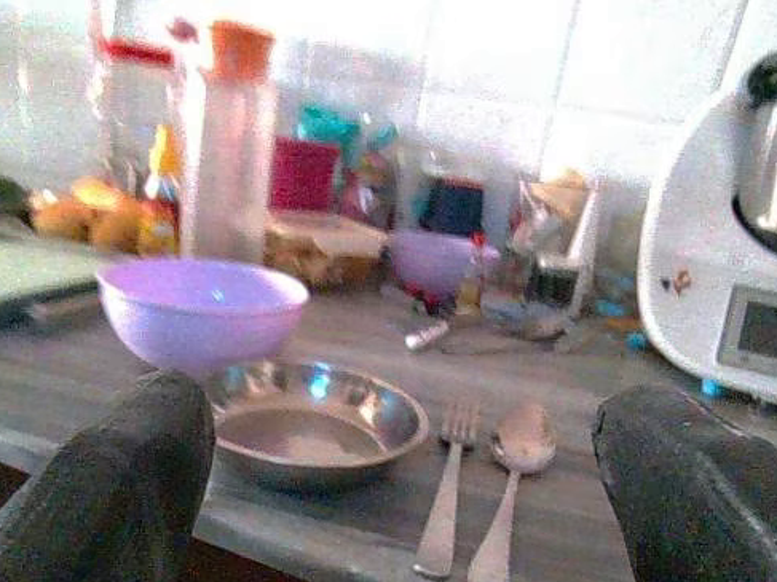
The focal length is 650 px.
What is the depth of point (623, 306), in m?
0.844
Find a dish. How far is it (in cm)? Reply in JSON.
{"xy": [300, 426], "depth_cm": 40.9}
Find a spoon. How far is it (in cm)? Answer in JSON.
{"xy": [524, 436], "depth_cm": 42.8}
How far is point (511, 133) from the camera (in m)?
0.903
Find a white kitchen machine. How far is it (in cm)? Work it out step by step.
Pixel: (752, 244)
Edges: (750, 72), (750, 393)
Size in the image = 393 − 72 = 321 px
Physical size ≈ 30.7 cm
Distance from the camera = focal length × physical size / size in the image = 650 × 30.7 / 321 = 62.2 cm
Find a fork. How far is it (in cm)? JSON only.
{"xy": [436, 550], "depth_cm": 31.9}
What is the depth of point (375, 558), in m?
0.315
